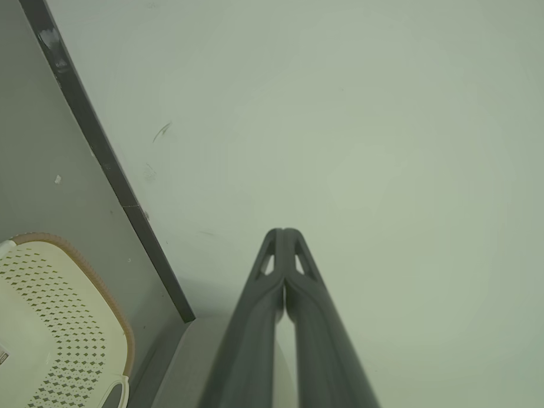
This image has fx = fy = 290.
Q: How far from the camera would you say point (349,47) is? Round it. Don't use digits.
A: eighteen inches
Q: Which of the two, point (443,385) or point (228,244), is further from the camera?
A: point (443,385)
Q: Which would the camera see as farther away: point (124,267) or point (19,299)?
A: point (124,267)
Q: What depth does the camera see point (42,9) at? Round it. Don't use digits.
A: nineteen inches
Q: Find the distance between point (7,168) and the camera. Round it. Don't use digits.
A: eighteen inches
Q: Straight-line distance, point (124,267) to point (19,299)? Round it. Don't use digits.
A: ten inches
